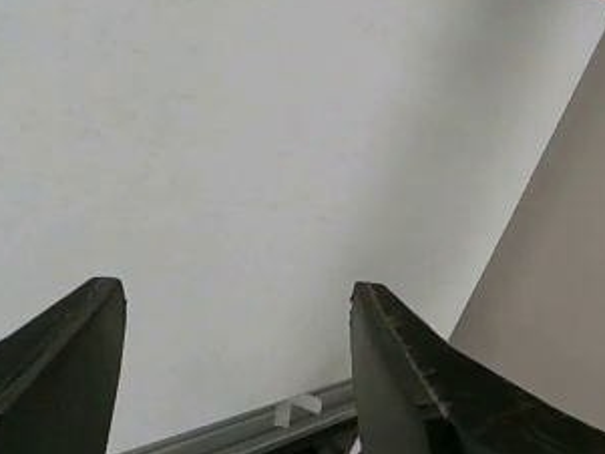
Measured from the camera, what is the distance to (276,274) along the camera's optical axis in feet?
1.614

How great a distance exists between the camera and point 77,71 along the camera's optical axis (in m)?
0.299

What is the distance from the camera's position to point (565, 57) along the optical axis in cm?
69.3

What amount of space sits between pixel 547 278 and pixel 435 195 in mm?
247

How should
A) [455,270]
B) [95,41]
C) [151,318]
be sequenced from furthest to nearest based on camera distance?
[455,270], [151,318], [95,41]

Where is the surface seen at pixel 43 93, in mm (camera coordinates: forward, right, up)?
(291, -98, 50)

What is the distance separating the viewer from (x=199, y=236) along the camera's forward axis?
41.2 cm

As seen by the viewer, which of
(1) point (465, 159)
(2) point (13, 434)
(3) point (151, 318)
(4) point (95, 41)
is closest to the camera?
(2) point (13, 434)

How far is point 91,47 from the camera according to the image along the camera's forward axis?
29.8 centimetres

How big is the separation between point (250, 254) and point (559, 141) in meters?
0.438

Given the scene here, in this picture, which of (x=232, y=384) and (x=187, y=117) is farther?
(x=232, y=384)

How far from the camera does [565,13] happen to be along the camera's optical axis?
0.644 metres

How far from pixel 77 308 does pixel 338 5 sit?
312mm

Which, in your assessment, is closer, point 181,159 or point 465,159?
point 181,159

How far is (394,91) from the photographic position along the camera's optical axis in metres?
0.491

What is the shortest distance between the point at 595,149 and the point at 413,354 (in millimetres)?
729

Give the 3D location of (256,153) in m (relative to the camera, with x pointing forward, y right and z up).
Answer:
(0.413, -0.025, 0.039)

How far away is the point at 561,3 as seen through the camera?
62.7 cm

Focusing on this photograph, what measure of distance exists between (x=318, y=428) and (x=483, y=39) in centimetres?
33.2

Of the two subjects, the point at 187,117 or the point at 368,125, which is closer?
the point at 187,117

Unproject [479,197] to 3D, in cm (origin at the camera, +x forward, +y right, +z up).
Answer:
(69.7, 15.4, 2.6)

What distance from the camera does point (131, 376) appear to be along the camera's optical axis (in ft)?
1.408

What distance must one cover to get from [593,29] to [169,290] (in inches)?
19.32
